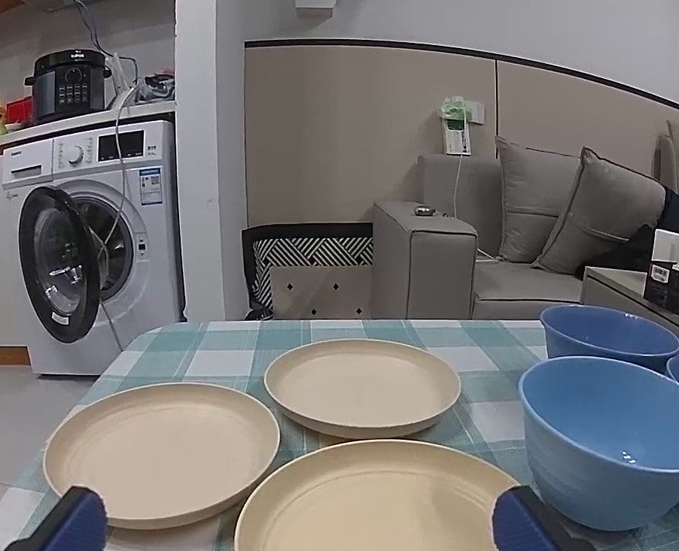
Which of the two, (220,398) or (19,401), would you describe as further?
(19,401)

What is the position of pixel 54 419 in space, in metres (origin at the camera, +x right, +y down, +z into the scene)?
(-0.869, 0.411, 1.165)

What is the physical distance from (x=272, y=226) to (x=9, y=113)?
135.3 centimetres

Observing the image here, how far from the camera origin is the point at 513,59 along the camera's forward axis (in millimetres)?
1771

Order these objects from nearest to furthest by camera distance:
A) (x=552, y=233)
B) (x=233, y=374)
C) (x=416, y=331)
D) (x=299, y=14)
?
(x=233, y=374)
(x=416, y=331)
(x=552, y=233)
(x=299, y=14)

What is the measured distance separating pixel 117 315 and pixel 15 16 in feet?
5.736

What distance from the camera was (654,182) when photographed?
4.562 feet

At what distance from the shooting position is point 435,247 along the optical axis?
1146 mm

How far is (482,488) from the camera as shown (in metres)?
0.297

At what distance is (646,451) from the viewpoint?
0.997ft

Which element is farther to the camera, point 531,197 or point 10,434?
point 531,197

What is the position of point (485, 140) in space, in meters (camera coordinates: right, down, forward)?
(0.622, -0.588, 1.850)

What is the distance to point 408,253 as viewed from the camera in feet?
3.849

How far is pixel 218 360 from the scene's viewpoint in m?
0.550

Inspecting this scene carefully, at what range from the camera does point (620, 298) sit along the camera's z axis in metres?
0.843

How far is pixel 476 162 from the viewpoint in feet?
5.688

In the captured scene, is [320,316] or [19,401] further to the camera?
[320,316]

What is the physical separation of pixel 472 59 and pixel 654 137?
101.0cm

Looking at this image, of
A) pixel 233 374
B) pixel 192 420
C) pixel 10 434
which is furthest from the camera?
pixel 10 434

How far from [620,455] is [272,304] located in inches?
67.94

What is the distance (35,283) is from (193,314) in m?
0.552

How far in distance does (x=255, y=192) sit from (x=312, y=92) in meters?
0.479

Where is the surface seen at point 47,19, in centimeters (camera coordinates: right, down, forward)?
(-133.9, -132.7, 165.5)
